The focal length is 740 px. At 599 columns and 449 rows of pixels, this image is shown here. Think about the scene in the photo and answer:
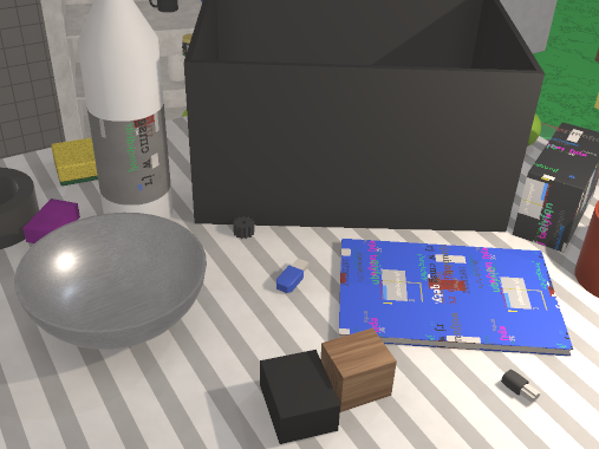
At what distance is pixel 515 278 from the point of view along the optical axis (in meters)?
0.857

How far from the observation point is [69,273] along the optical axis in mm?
822

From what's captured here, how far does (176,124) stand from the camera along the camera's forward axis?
114.9 centimetres

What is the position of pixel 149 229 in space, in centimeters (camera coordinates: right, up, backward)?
(-17.2, -0.6, -84.7)

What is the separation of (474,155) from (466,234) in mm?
113

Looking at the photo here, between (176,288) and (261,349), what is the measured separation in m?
0.123

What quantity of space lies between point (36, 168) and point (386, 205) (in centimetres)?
49.4

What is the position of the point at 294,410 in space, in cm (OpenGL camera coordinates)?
(-0.4, -16.6, -65.8)

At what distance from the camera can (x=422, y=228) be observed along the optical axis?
94.5 cm

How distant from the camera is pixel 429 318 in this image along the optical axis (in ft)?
2.619

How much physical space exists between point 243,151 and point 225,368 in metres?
0.267

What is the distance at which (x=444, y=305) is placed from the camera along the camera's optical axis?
32.12 inches

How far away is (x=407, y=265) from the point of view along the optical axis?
0.871m

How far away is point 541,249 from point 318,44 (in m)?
0.449

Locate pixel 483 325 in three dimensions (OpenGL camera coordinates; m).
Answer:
(0.198, -0.109, -0.792)

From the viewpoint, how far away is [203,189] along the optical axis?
2.988ft

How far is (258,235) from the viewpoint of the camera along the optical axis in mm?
925
